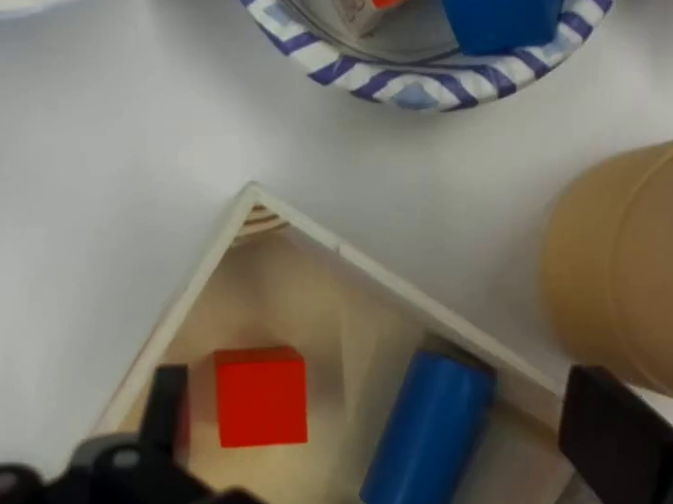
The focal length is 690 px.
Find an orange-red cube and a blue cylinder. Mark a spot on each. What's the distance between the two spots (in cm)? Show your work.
Orange-red cube: at (260, 399), depth ≈ 23.7 cm
Blue cylinder: at (427, 438), depth ≈ 24.5 cm
Gap across the image ≈ 6.1 cm
Depth gap = 24.5 - 23.7 = 0.8 cm
Distance = √(gap across the image² + depth gap²) = √(6.1² + 0.8²) = 6.2 cm
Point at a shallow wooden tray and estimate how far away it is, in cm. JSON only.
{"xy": [201, 277], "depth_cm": 19.8}
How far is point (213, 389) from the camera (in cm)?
26.1
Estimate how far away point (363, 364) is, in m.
0.27
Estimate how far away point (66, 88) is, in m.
0.25
